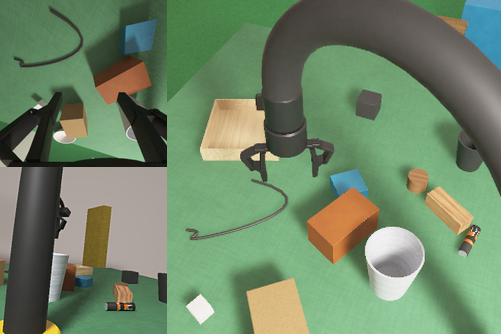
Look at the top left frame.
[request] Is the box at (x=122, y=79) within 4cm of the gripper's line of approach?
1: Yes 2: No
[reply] 2
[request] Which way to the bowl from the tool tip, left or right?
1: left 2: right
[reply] 1
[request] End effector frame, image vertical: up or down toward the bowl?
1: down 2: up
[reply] 1
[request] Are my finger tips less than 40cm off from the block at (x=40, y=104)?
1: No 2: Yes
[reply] 2
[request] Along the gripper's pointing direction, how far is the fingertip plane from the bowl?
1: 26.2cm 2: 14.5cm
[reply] 2
